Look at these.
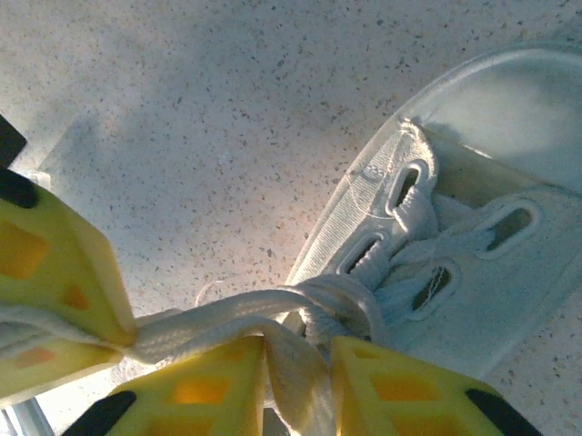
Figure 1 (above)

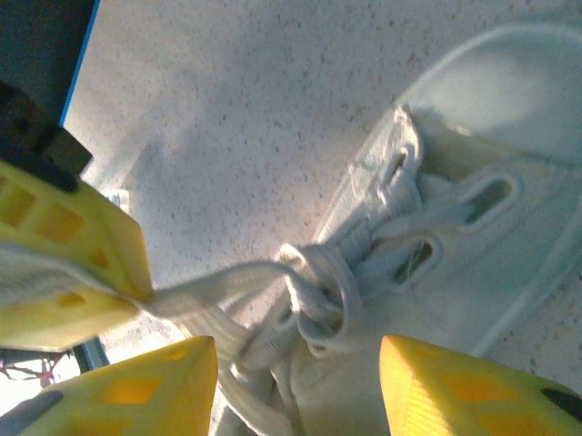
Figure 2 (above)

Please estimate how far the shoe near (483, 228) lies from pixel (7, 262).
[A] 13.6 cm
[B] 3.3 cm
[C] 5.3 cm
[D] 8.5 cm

[A] 13.6 cm

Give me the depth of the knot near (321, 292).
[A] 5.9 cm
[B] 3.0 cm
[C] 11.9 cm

[C] 11.9 cm

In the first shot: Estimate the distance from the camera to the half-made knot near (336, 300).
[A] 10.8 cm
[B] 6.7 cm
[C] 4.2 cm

[A] 10.8 cm

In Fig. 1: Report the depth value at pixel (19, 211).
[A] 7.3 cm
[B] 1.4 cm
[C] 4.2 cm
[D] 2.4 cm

[A] 7.3 cm

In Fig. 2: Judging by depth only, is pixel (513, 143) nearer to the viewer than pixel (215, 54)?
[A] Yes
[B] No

[A] Yes

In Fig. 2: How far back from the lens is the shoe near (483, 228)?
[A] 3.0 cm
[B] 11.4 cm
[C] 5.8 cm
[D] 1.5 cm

[B] 11.4 cm

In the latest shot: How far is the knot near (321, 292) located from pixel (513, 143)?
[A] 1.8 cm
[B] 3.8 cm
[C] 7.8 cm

[C] 7.8 cm

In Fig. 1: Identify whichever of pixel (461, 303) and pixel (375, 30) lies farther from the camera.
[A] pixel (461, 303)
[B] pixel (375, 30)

[B] pixel (375, 30)

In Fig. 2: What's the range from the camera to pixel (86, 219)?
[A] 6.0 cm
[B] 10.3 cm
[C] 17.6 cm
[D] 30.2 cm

[B] 10.3 cm

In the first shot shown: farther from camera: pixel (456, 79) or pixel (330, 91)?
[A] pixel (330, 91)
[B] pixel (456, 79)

[A] pixel (330, 91)

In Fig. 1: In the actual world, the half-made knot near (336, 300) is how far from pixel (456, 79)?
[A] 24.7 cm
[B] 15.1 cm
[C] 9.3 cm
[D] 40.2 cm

[C] 9.3 cm

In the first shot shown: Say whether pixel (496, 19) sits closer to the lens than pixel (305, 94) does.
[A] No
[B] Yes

[B] Yes

